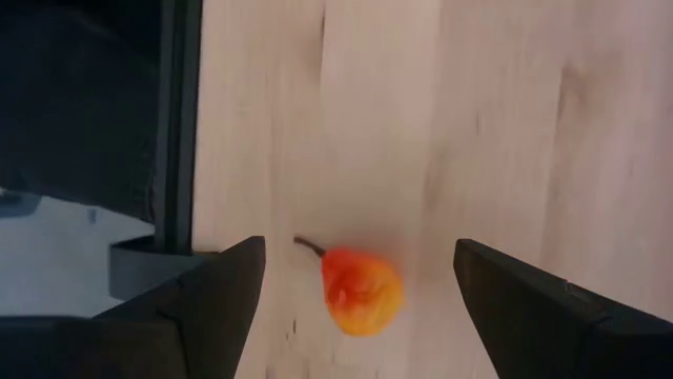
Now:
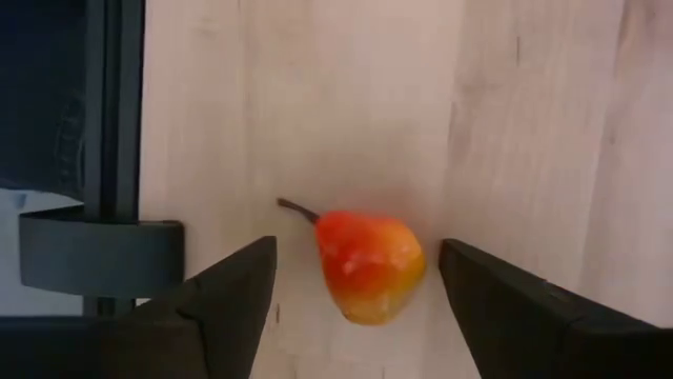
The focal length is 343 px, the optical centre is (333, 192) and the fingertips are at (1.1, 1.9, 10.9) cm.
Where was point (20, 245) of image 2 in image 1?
[110, 269]
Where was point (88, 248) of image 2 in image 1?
[157, 272]
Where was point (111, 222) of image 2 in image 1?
[173, 253]
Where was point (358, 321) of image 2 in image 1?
[350, 333]
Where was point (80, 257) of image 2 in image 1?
[151, 278]
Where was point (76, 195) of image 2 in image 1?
[144, 217]
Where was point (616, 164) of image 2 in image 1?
[561, 213]
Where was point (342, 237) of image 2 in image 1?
[341, 267]
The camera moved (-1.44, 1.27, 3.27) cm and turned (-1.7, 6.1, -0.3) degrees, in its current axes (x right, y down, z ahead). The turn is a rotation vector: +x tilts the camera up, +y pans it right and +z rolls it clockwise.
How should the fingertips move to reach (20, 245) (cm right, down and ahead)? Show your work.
Same point in image 1: (110, 269)
Lens distortion: small
Without the rotation = (110, 269) rotated by (1.7, -6.1, 0.3) degrees = (55, 263)
Parallax in x = 55 - 20 = 35 px
Pixels from centre = 55 - 333 = -278 px
Depth = (focal length · move right - pixels from centre · move ahead) / parallax = (343 · (-1.44) - (-278) · 3.27) / 35 = (-493.92 - (-909.06)) / 35 = 415.14 / 35 = 11.9 cm
Right of the camera ≈ -11.0 cm
Down from the camera ≈ 1.9 cm
From the fingertips = (right, down, depth) - fingertips = (-11.0, 1.9, 11.9) - (1.1, 1.9, 10.9) = (-12.1, 0.0, 1.0) cm
Would closing now pinch that exact spot? no
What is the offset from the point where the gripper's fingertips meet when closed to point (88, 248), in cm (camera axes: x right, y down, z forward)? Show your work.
Same point in image 1: (157, 272)
Lens distortion: small
Without the rotation = (157, 272) rotated by (1.7, -6.1, 0.3) degrees = (109, 265)
Parallax in x = 109 - 88 = 21 px
Pixels from centre = 109 - 333 = -224 px
Depth = (focal length · move right - pixels from centre · move ahead) / parallax = (343 · (-1.44) - (-224) · 3.27) / 21 = (-493.92 - (-732.48)) / 21 = 238.56 / 21 = 11.4 cm
Right of the camera = (x - centre x) · depth / focal length = (88 - 333) · 11.4 / 343 = -8.1 cm
Down from the camera = (y - centre y) · depth / focal length = (248 - 192) · 11.4 / 343 = 1.9 cm
From the fingertips = (right, down, depth) - fingertips = (-8.1, 1.9, 11.4) - (1.1, 1.9, 10.9) = (-9.2, 0.0, 0.5) cm
Would closing now pinch that exact spot? no
